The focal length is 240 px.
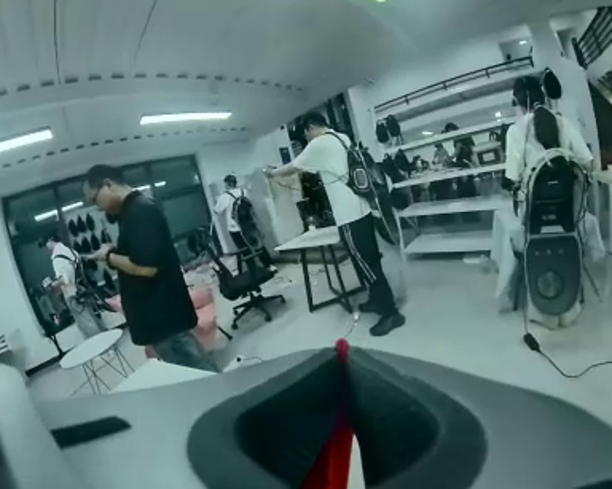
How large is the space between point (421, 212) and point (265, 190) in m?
3.363

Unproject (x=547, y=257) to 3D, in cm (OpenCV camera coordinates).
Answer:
(124.5, 8.5, 88.6)

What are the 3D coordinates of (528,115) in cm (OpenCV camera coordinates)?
(113.8, -67.4, 83.3)

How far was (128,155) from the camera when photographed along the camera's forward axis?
3.597 m

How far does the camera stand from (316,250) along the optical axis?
4.405 meters

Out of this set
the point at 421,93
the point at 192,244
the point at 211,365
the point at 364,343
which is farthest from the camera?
the point at 421,93

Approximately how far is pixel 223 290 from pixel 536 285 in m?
2.632

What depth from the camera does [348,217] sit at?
172.6 cm

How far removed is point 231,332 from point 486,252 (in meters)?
2.992

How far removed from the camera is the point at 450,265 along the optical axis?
2.402m

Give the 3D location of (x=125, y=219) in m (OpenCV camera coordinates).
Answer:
(-0.831, -0.106, 0.989)

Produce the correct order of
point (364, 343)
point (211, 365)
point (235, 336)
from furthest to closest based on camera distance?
point (235, 336) > point (364, 343) > point (211, 365)

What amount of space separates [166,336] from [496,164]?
2920 millimetres

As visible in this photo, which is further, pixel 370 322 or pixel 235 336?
pixel 235 336

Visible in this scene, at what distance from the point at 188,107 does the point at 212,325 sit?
10.141 feet

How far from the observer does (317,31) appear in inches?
79.97

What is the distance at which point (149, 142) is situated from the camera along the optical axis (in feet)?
12.407

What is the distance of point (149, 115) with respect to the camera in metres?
2.333

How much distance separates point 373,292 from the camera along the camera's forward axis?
1.800m

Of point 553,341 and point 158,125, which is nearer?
point 553,341

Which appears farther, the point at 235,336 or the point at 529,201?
the point at 235,336

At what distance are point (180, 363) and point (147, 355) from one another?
98.0 centimetres

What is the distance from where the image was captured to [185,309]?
1.165m
